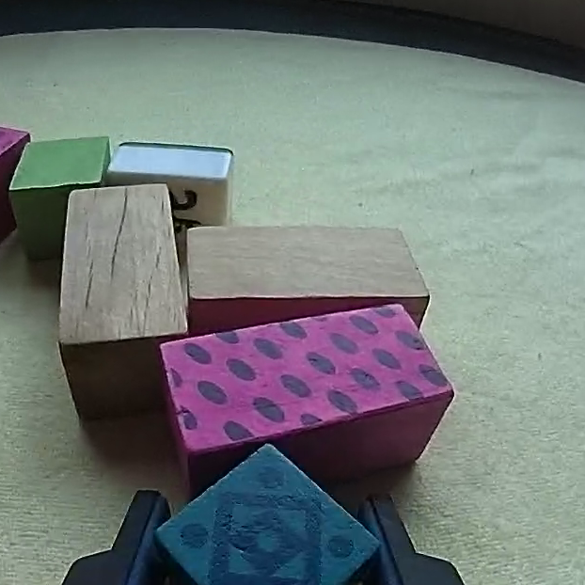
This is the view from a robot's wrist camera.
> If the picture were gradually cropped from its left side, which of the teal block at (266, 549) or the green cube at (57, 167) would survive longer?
the teal block
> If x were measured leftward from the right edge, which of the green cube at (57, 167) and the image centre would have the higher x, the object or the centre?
the object
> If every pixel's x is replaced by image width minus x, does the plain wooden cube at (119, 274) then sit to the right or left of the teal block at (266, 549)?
right
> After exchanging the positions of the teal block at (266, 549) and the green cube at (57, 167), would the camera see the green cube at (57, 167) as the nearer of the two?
yes
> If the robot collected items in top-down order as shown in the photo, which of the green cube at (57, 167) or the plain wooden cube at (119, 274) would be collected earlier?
the green cube
